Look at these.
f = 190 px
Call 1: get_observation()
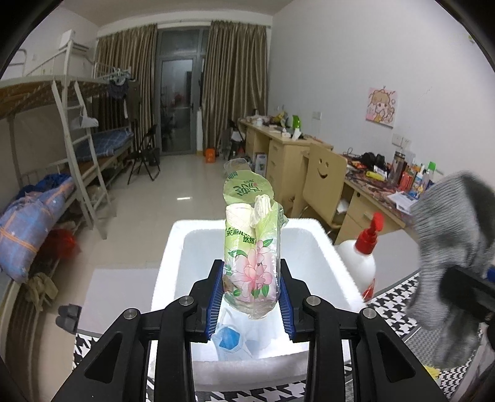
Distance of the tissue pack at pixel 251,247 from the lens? Close to 4.3 inches.
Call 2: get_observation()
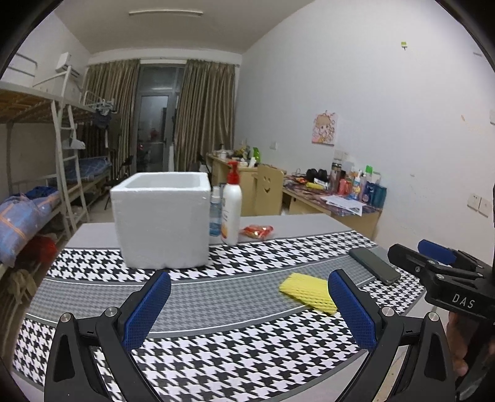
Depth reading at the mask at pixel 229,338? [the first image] 6.1 inches from the camera.
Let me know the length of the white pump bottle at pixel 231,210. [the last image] close to 7.6 inches
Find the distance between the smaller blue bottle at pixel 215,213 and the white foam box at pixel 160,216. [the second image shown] My estimate is 7.6 inches.
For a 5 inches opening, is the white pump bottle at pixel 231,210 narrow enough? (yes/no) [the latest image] yes
